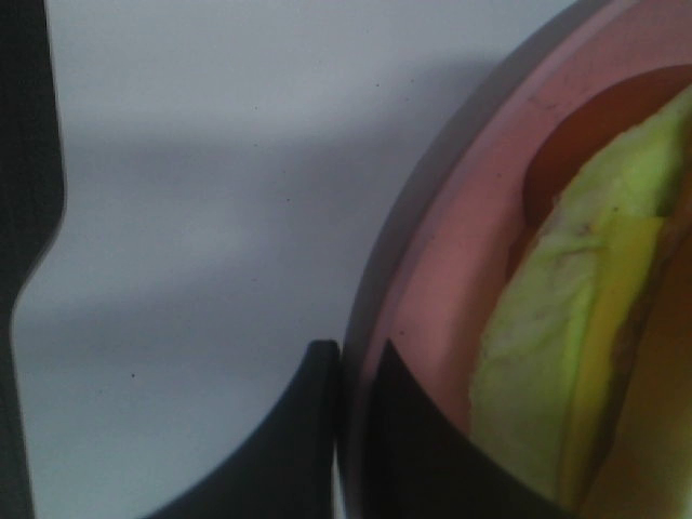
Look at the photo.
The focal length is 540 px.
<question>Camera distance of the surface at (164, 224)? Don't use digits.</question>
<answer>Two hundred twenty-five millimetres.</answer>
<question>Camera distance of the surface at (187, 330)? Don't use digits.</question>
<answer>Two hundred forty-five millimetres.</answer>
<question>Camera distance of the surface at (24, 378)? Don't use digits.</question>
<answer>Two hundred twenty-seven millimetres.</answer>
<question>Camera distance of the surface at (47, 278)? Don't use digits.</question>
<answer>Two hundred sixteen millimetres.</answer>
